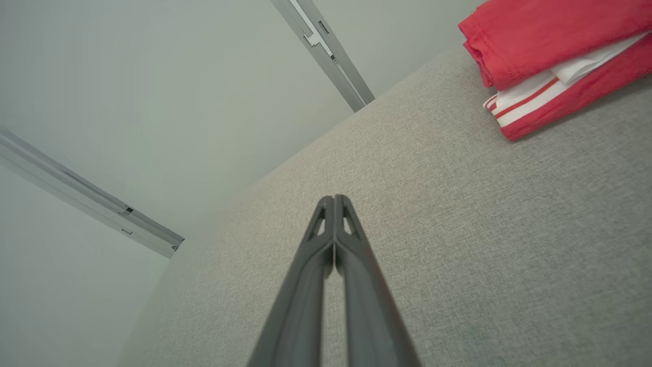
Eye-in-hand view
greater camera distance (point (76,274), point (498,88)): point (76,274)
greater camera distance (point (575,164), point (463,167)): point (463,167)
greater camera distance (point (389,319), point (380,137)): point (380,137)
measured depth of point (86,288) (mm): 779
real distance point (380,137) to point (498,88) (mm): 151
